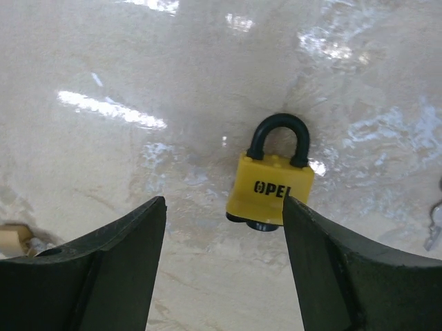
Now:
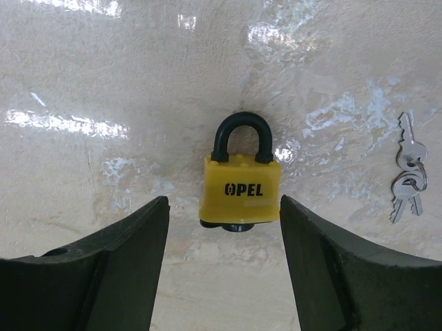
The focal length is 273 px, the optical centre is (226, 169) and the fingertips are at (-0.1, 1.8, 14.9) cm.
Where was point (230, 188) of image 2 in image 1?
[259, 186]
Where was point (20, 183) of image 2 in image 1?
[69, 154]
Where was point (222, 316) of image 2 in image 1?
[233, 314]
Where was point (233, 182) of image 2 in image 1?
[264, 180]
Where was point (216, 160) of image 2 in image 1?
[251, 157]
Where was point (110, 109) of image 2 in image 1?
[158, 96]
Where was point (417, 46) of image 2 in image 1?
out of view
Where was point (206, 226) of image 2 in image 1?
[231, 220]
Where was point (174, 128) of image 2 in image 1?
[215, 121]
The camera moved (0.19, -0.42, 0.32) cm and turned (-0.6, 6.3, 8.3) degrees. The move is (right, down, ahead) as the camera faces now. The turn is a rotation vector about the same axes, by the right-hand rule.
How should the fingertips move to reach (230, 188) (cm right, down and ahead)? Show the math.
Same point in image 1: (259, 186)
Lens distortion: small
With the camera's turn undone = (259, 186) rotated by (0.6, -6.3, -8.3) degrees = (231, 180)
Disparity in y = 180 - 188 = -8 px, too small to triangulate
Depth by eye: about 15.1 cm
Right of the camera = (x - centre x) * depth / focal length = (230 - 226) * 15.1 / 273 = 0.2 cm
Down from the camera = (y - centre y) * depth / focal length = (188 - 169) * 15.1 / 273 = 1.1 cm
From the fingertips = (right, down, depth) - fingertips = (0.2, 1.1, 15.1) - (-0.1, 1.8, 14.9) = (0.3, -0.7, 0.2) cm
Would the fingertips close on that exact spot? maybe
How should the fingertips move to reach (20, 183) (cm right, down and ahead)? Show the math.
Same point in image 1: (69, 154)
Lens distortion: small
With the camera's turn undone = (69, 154) rotated by (0.6, -6.3, -8.3) degrees = (25, 177)
Disparity in y = 177 - 183 = -6 px, too small to triangulate
Depth by eye: about 17.8 cm
Right of the camera: about -13.7 cm
Down from the camera: about 0.9 cm
From the fingertips = (right, down, depth) - fingertips = (-13.7, 0.9, 17.8) - (-0.1, 1.8, 14.9) = (-13.6, -0.9, 2.9) cm
Would the fingertips close on that exact spot? no
